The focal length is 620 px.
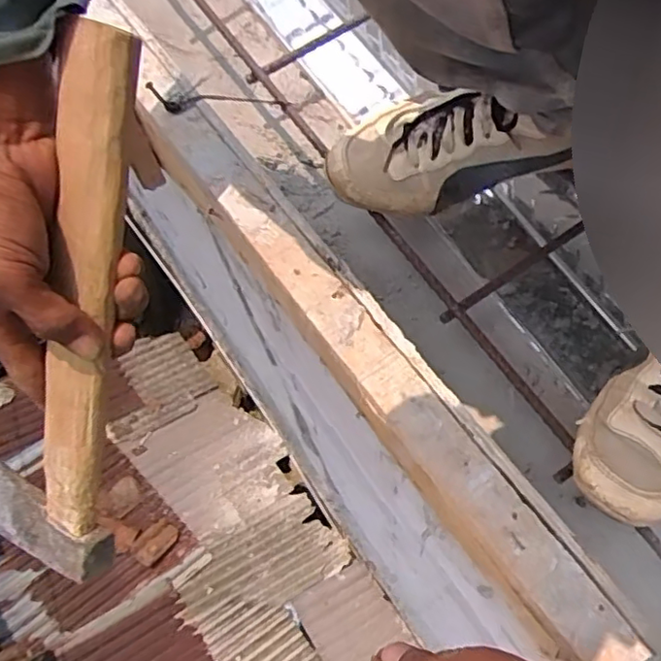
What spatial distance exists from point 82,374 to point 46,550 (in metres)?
0.140

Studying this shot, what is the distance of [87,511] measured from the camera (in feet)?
1.328

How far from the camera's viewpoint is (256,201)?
0.461 metres

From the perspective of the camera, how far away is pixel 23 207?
0.323 m

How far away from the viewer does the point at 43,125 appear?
0.342 metres

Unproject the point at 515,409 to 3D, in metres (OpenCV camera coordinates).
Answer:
(0.153, 0.065, 0.498)

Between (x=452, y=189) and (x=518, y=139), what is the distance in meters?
0.062

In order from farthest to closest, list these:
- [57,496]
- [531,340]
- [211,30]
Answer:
[211,30] → [531,340] → [57,496]

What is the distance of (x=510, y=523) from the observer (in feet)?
1.148

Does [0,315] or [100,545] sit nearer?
[0,315]

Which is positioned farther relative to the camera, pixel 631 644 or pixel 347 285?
pixel 347 285

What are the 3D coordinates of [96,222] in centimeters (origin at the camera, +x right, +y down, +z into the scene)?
(-12.0, -5.5, 34.3)

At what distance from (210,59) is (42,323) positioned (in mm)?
455

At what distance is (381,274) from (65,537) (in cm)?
32.8

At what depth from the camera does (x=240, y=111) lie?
0.649 m

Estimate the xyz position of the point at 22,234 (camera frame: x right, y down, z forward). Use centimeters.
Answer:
(-14.6, -4.5, 31.8)

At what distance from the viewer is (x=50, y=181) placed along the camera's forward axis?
13.38 inches

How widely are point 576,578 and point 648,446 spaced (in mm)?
109

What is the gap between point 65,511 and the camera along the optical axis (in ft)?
1.318

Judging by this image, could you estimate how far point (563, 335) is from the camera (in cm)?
52.8

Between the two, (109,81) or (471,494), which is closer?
(109,81)

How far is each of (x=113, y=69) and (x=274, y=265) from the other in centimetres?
15.5

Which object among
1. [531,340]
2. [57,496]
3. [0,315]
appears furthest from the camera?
[531,340]
